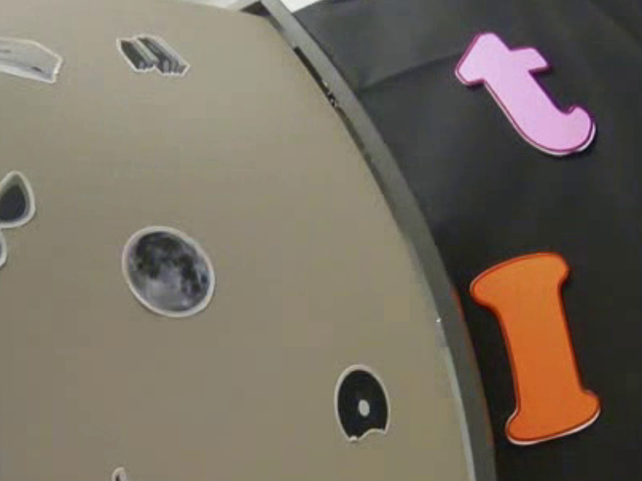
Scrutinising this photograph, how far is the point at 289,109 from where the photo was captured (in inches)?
13.18

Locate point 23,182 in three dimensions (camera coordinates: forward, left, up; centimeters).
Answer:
(16.6, 10.5, 2.9)

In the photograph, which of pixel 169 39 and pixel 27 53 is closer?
pixel 27 53

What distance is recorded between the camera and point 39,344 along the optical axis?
0.462 ft

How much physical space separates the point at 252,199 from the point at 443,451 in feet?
0.645

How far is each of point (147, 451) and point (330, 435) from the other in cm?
9.5

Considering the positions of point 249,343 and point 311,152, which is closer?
point 249,343

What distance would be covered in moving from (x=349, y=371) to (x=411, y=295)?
0.314 feet

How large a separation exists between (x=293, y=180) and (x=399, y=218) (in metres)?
0.095

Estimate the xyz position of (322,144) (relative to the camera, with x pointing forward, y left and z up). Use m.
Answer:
(0.338, -0.006, 0.071)

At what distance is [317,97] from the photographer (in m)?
0.377

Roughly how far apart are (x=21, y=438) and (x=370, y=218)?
25.3 centimetres

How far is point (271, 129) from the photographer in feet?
0.995

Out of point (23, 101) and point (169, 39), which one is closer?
point (23, 101)

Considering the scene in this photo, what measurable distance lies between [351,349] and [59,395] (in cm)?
15.2

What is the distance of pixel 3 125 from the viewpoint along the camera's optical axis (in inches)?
6.83

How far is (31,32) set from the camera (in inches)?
8.53

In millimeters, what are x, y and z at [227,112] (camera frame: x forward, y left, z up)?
(281, 46, 82)

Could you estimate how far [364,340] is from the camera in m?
0.265

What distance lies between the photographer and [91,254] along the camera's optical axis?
0.171 metres

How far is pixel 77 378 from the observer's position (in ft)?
0.476
